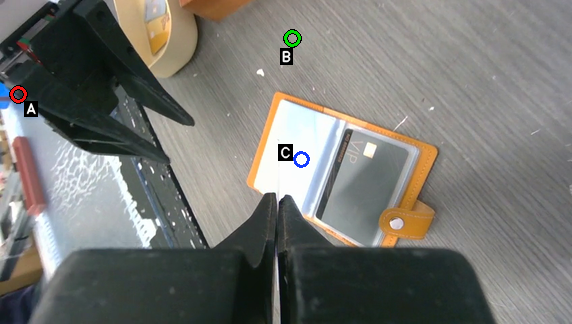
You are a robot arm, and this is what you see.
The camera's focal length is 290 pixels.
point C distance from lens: 271 millimetres
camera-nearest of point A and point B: point A
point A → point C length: 208 millimetres
